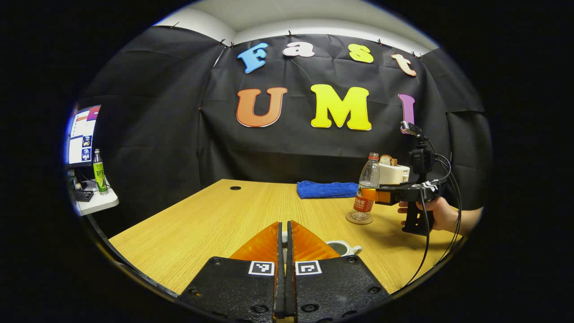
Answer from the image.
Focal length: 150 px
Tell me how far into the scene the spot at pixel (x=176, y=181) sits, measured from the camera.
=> Approx. 65.4 cm
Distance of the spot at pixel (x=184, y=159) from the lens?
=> Approx. 71.4 cm
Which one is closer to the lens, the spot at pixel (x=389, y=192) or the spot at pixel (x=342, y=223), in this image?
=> The spot at pixel (x=389, y=192)
